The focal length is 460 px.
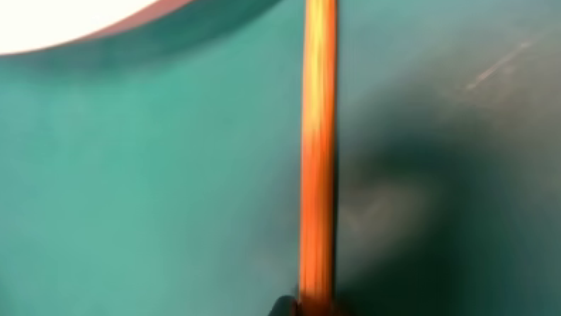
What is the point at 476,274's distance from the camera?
0.09 m

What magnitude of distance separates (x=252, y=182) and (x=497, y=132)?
0.05m

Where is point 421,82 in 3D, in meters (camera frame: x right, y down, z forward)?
(0.030, -0.016, 0.094)

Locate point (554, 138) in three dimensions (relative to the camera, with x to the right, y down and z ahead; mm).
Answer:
(54, -4, 86)

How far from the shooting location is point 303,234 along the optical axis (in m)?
0.10

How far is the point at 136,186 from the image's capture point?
11.6 cm

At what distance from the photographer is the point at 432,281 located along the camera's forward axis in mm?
93

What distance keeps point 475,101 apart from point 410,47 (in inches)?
0.69

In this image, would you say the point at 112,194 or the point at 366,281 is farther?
the point at 112,194

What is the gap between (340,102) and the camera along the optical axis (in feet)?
0.33

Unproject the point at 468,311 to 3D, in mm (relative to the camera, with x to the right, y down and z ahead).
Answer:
(38, 31, 90)

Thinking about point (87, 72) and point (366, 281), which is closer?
point (366, 281)

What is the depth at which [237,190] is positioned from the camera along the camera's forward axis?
0.352ft

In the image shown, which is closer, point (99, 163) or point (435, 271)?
point (435, 271)

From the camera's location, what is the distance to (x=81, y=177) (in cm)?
12.1

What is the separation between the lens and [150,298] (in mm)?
114

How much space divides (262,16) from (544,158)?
68 mm

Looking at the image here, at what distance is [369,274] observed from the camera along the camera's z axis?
0.318 ft

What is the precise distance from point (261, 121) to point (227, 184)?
17 millimetres

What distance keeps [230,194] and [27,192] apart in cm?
5.9

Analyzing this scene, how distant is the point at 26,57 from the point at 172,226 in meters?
0.06
